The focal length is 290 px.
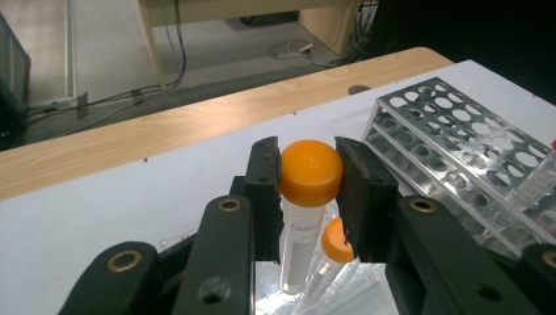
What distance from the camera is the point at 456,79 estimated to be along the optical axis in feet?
1.617

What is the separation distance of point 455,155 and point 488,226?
6.7cm

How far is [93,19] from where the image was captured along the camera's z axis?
84.33 inches

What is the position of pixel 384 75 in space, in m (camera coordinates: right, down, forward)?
(0.197, -0.151, 0.522)

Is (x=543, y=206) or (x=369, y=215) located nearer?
(x=369, y=215)

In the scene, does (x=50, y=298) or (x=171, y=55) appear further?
(x=171, y=55)

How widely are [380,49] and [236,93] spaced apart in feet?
3.999

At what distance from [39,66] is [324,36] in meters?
1.796

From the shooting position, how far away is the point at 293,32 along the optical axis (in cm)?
217.6

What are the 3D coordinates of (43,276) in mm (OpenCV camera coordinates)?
(-194, 98, 234)

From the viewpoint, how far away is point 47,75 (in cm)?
160.1

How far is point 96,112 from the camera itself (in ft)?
4.629

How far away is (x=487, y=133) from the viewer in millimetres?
281

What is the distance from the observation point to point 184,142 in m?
0.375

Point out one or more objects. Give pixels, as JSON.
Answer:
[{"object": "capped tube", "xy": [302, 202]}]

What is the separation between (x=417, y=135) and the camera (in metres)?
0.282

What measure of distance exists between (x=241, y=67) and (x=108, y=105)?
77.9 cm

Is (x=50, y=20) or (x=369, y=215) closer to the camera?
(x=369, y=215)
